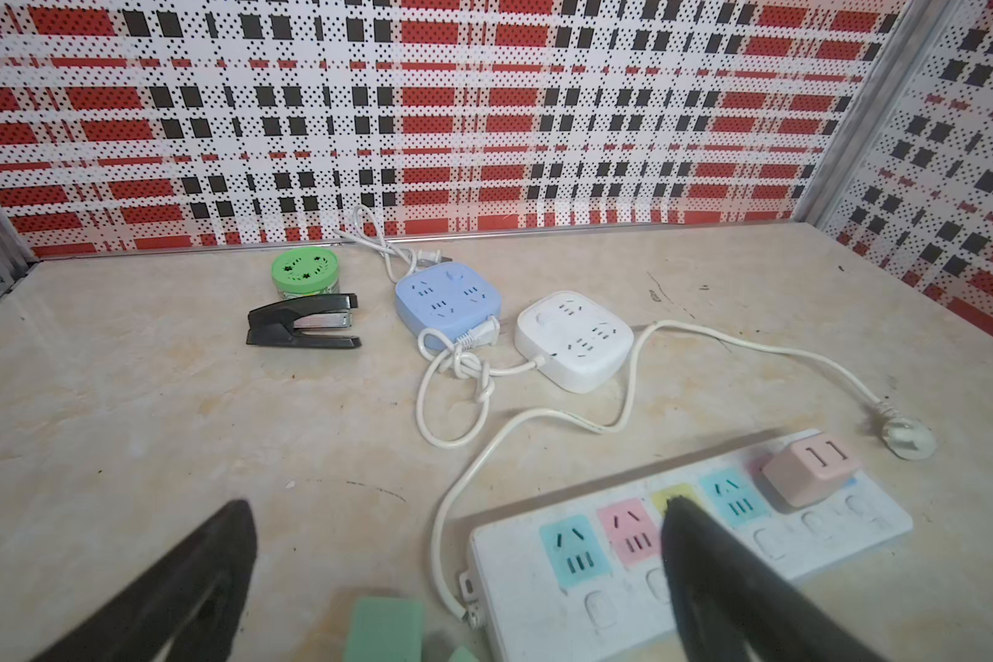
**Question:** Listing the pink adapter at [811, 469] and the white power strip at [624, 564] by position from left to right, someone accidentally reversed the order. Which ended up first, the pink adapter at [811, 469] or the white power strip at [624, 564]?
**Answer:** The pink adapter

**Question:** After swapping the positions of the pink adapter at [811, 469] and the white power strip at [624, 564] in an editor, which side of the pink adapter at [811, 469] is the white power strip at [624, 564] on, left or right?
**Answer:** Right

